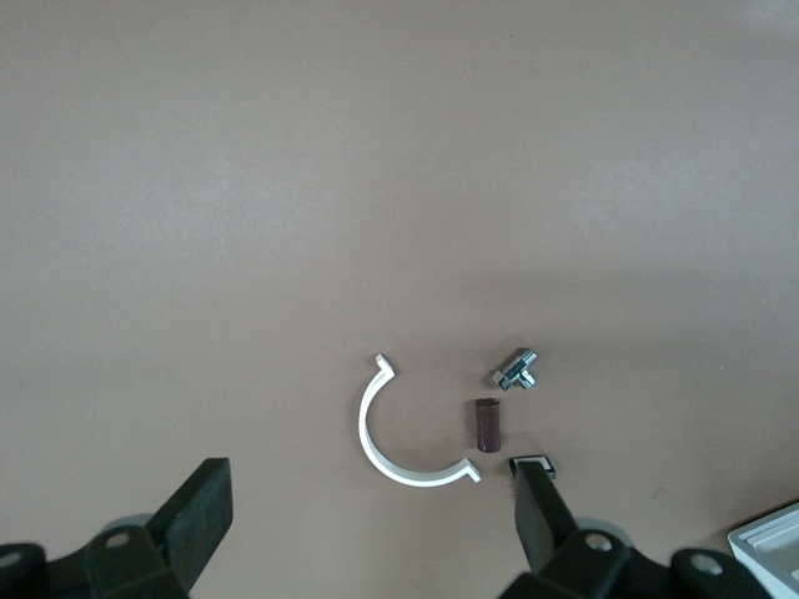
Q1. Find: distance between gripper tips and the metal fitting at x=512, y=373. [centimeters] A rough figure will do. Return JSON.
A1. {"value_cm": 45}

